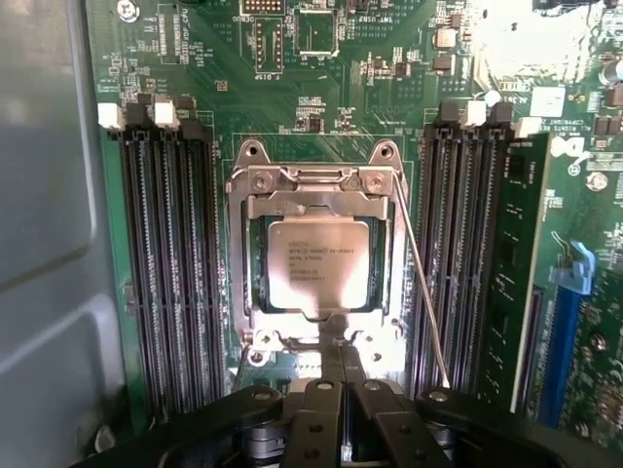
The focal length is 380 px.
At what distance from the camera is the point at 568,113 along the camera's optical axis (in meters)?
0.159

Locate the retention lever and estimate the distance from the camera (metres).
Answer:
(423, 283), 0.171 metres

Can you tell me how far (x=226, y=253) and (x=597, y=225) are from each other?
0.166 meters

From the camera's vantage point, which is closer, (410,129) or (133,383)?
(410,129)

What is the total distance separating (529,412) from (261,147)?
0.184 meters

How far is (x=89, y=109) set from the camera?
151 millimetres

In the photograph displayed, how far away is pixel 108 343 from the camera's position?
0.571 ft

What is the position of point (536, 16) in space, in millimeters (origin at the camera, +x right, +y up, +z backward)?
(89, 88, -150)

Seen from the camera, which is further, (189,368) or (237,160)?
(189,368)

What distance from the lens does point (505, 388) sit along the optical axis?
0.157 metres

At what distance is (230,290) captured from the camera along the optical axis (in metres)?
0.172

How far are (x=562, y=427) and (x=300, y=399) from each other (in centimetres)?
14.7

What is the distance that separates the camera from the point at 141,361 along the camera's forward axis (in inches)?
7.04

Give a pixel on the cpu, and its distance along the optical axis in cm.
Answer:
[317,264], 16.3 cm

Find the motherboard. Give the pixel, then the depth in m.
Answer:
[321,88], 0.155 m

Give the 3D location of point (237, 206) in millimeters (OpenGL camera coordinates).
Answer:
(-31, 13, -161)

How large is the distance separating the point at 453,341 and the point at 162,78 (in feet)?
0.560

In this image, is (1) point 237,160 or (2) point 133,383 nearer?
(1) point 237,160

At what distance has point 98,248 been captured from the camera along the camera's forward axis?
0.161 meters

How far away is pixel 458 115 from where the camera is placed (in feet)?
0.485
